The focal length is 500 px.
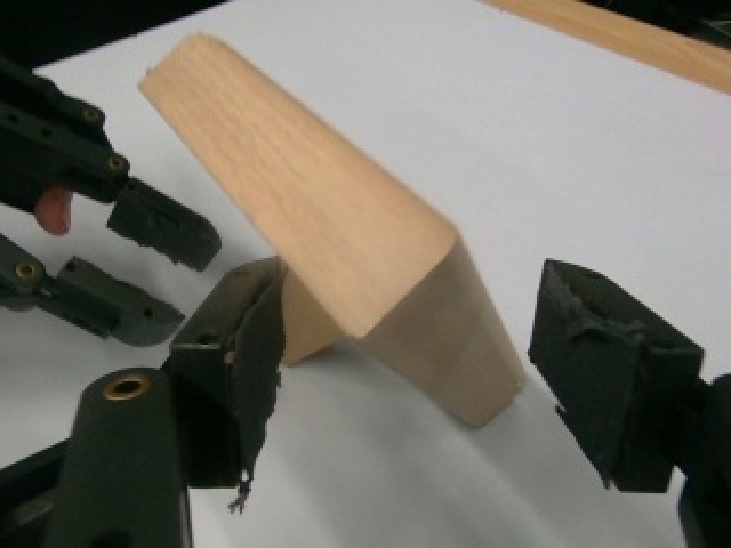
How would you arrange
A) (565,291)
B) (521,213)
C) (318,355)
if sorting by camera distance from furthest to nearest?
(521,213)
(318,355)
(565,291)

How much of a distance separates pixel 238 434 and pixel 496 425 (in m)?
0.141

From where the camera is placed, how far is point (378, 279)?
0.093 meters

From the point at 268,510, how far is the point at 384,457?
1.80 inches

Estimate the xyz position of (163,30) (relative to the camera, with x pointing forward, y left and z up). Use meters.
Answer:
(0.439, 0.181, 0.217)

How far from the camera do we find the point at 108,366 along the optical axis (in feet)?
0.720

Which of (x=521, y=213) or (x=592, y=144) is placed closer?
(x=521, y=213)

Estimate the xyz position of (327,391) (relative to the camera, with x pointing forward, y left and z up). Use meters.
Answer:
(0.204, 0.016, -0.048)

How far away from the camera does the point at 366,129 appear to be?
1.052 feet

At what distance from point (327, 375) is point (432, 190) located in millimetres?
125

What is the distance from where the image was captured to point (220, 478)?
0.073 m

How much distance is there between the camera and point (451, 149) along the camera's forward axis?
30.0cm

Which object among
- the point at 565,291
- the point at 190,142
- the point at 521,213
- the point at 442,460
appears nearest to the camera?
the point at 565,291

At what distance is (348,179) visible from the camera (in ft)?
0.351

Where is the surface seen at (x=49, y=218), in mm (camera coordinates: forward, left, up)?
(193, 125, 22)

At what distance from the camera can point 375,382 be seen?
20.5 centimetres

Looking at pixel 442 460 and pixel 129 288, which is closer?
pixel 129 288

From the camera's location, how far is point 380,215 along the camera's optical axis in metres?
0.100

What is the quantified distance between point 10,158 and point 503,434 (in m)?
0.204

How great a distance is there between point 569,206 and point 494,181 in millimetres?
42

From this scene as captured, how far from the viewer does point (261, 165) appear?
11.8 cm

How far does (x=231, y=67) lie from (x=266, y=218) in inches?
2.31

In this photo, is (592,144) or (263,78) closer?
(263,78)
